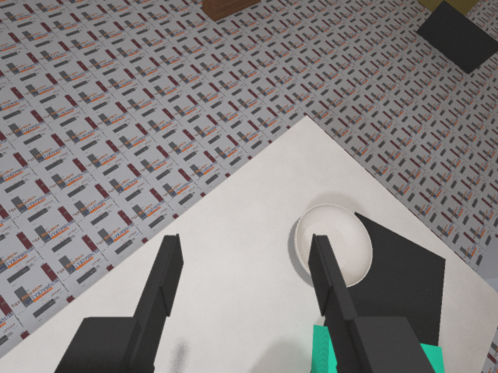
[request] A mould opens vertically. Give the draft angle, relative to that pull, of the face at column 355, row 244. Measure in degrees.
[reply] 46
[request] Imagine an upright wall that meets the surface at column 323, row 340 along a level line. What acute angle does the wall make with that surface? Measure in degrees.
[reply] 0
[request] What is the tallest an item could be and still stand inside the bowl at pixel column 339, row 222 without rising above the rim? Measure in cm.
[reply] 4
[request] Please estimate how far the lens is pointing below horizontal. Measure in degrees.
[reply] 63
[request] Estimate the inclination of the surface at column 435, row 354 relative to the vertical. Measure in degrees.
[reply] 90
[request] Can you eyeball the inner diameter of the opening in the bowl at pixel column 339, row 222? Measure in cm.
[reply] 16
